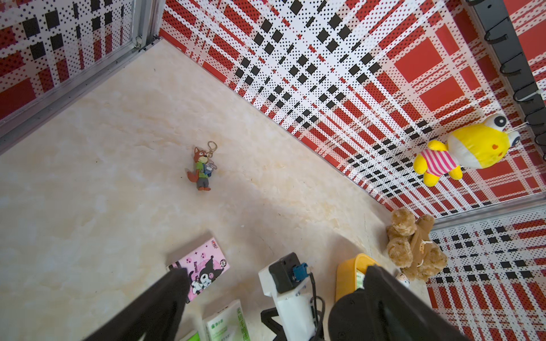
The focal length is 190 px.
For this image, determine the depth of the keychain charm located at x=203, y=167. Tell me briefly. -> Close to 361 mm.
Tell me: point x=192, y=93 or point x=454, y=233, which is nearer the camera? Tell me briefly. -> Pretty sure it's point x=192, y=93.
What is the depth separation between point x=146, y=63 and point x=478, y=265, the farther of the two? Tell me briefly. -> By about 299 mm.
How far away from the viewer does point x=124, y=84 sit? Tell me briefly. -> Depth: 356 mm.
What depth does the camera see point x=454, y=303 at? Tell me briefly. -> 708 mm from the camera.
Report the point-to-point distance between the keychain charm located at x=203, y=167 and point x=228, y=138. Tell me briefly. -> ~111 mm
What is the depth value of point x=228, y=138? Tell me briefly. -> The camera is 449 mm from point x=228, y=138.
